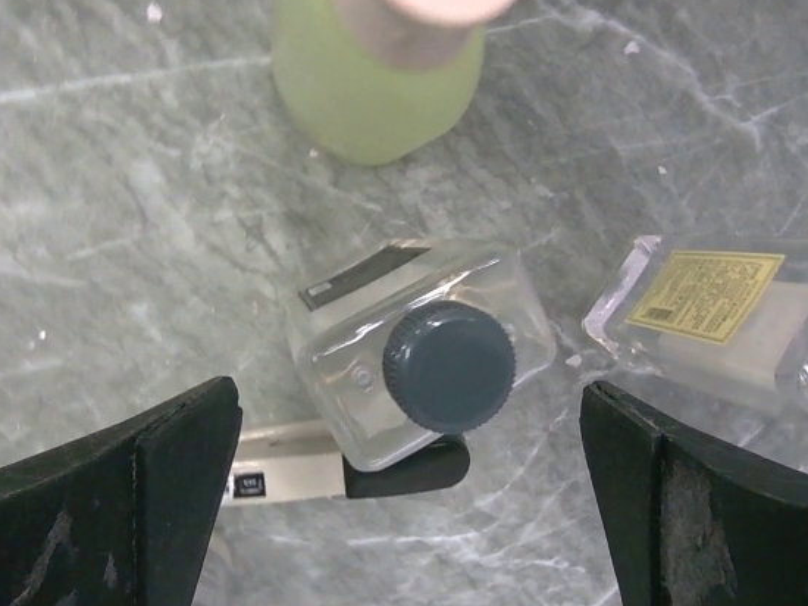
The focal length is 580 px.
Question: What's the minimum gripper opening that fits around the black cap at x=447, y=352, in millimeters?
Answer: My estimate is 36 mm.

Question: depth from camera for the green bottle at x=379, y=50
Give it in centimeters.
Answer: About 16.6 cm from the camera.

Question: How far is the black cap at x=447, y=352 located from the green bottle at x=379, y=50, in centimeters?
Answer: Roughly 8.9 cm.

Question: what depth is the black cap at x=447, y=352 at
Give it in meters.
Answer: It's about 0.152 m away.

